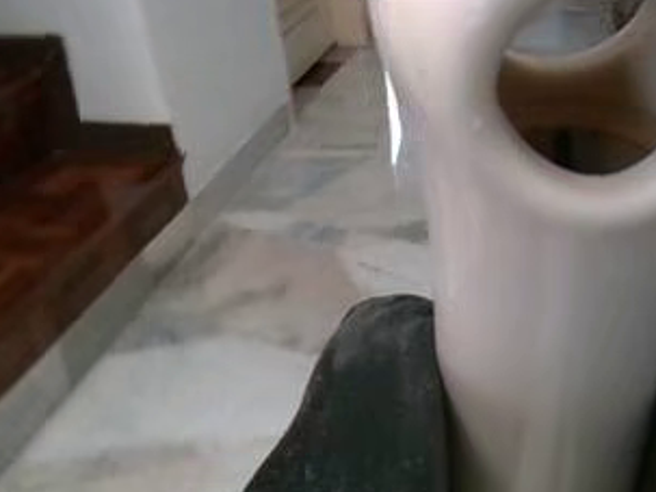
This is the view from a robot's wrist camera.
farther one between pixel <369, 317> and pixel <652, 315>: pixel <369, 317>
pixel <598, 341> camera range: 68 mm
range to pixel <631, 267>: 64 mm
